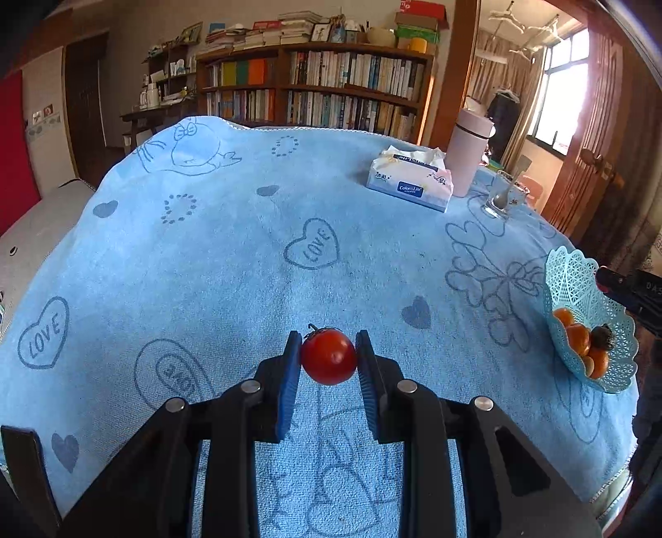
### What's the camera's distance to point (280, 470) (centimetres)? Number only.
11.9

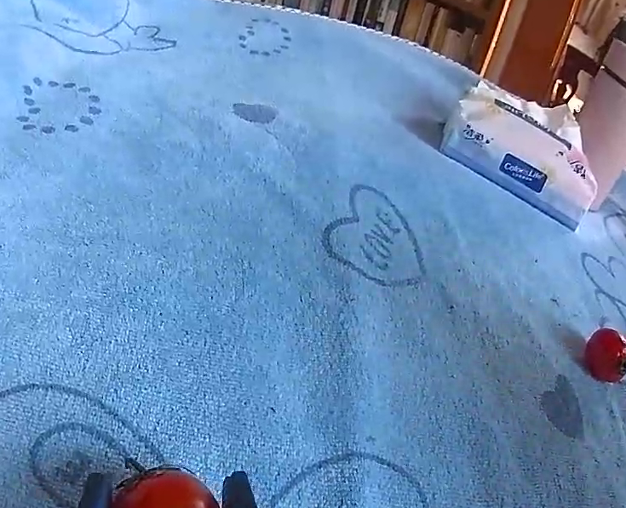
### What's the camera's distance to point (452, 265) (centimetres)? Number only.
27.8

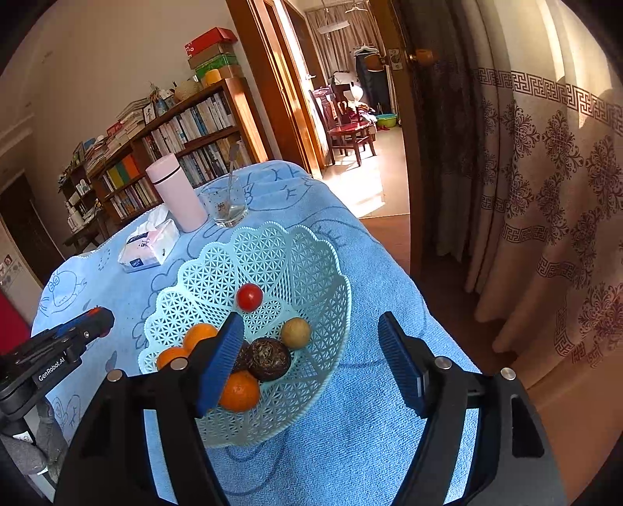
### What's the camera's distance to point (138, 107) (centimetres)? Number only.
99.1

